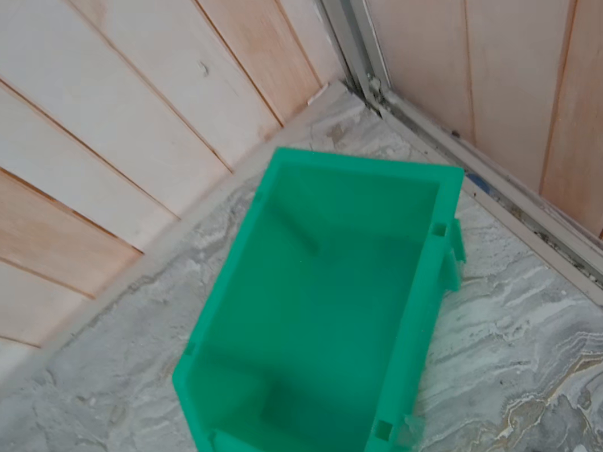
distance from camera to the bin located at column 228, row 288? The distance between the lens and the bin located at column 228, row 288 is 8.9 in.
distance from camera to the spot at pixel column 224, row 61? The distance between the lens and the spot at pixel column 224, row 61 is 13.8 in.
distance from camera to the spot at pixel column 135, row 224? The distance between the lens and the spot at pixel column 135, row 224 is 15.8 in.
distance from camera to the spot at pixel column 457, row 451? The distance between the lens and the spot at pixel column 457, row 451 is 7.8 in.
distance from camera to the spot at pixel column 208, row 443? The distance between the lens and the spot at pixel column 208, row 443 is 8.8 in.
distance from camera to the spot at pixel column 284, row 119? The distance between the lens and the spot at pixel column 284, row 119 is 16.0 in.
